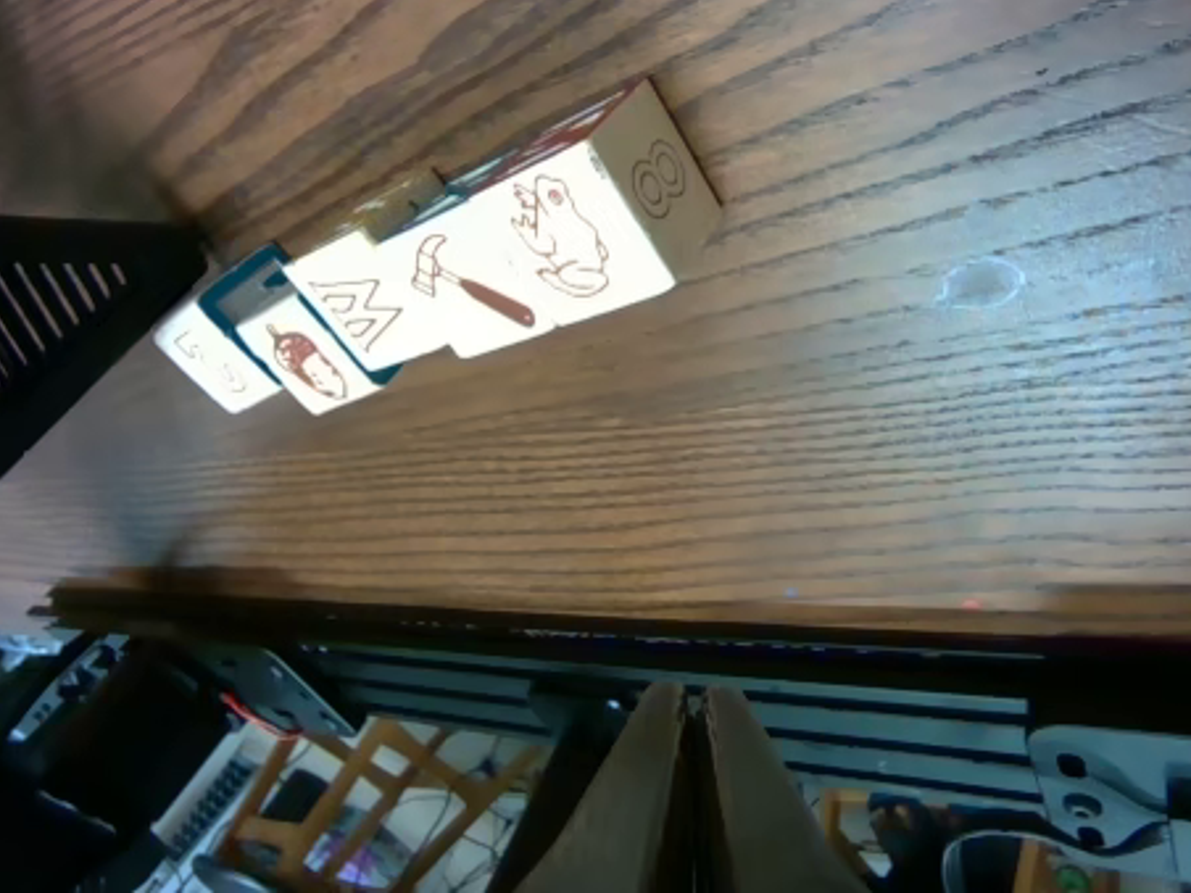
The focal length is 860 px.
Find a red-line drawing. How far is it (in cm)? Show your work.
Position in the image: (559, 235)
Edges: (532, 185), (591, 297)
Apparent span = sqrt((591 - 532)^2 + (297 - 185)^2) = 127 px
True span: about 2.3 cm
Depth = focal length * true span / apparent span = 860 * 2.3 / 127 = 15.6 cm
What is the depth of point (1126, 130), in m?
0.14
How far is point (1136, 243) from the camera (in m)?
0.15
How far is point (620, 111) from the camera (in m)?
0.15
